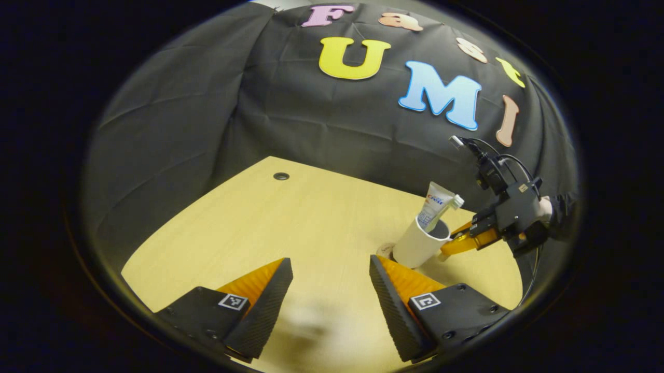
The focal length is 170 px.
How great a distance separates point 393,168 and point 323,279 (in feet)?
2.187

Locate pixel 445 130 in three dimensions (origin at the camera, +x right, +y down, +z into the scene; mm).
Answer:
(542, -318, 606)

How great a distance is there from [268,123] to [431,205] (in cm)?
91.4

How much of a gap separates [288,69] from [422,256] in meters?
1.086

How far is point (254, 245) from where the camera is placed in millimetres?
289

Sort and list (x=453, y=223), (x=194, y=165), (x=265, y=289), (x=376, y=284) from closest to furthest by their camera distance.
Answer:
(x=265, y=289)
(x=376, y=284)
(x=453, y=223)
(x=194, y=165)

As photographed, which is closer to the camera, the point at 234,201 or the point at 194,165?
the point at 234,201

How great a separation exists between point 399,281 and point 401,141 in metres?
0.748

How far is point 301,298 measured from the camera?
21.3cm

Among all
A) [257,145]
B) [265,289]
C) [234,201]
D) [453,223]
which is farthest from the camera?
[257,145]

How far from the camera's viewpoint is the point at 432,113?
599 millimetres

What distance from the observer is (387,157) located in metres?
0.751

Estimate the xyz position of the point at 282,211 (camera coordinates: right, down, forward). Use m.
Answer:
(-0.128, 0.065, 0.406)

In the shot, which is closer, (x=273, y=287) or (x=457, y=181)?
(x=273, y=287)

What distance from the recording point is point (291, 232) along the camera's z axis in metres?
0.347

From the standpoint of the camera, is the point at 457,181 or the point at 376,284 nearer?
the point at 376,284

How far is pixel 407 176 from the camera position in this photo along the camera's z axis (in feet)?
2.472

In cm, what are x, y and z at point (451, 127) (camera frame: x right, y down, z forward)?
(57.5, -33.6, 58.7)

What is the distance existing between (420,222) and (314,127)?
72.1cm

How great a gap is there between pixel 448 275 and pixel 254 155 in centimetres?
111.5

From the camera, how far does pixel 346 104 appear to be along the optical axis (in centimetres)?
70.8

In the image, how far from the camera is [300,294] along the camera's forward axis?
0.219m

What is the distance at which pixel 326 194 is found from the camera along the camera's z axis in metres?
0.512
